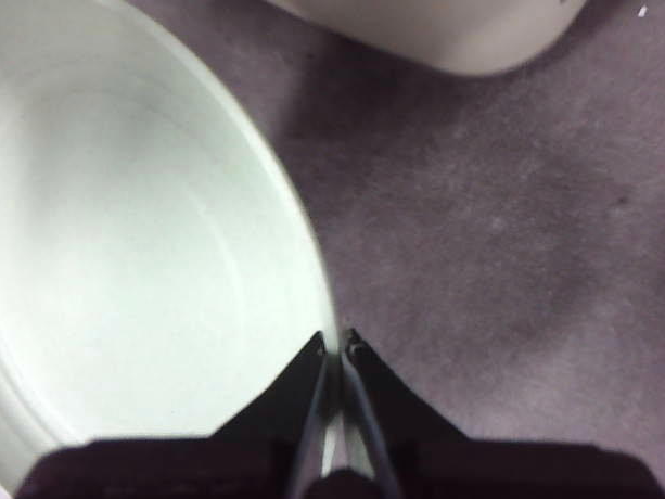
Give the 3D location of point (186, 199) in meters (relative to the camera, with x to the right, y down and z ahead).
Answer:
(-0.047, -0.016, 0.156)

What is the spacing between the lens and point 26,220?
17.9cm

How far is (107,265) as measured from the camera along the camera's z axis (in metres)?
0.172

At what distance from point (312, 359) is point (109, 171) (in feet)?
0.329

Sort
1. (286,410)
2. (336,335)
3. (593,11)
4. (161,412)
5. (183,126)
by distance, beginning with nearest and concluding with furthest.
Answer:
(286,410), (336,335), (183,126), (161,412), (593,11)

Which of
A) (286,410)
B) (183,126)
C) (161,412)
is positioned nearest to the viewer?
(286,410)

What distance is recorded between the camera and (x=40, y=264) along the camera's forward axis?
7.17 inches

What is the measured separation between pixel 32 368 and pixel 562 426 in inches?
9.27

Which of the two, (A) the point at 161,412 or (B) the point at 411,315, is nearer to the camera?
(A) the point at 161,412

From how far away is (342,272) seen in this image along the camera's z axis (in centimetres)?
28.6

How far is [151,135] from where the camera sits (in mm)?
153

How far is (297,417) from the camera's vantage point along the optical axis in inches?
3.40

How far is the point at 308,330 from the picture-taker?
0.484 feet

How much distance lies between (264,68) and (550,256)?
0.700 feet

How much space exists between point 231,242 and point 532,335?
0.165 metres

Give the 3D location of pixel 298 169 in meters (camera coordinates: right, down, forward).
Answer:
(-0.021, -0.050, 0.304)

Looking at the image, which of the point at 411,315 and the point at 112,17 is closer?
the point at 112,17

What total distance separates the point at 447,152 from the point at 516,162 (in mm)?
37

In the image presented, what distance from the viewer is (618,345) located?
0.750 feet

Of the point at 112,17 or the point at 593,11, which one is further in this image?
the point at 593,11

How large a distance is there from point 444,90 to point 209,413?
20.7cm

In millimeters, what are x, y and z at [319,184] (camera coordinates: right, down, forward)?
(-8, -39, 297)

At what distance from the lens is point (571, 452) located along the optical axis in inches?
2.25
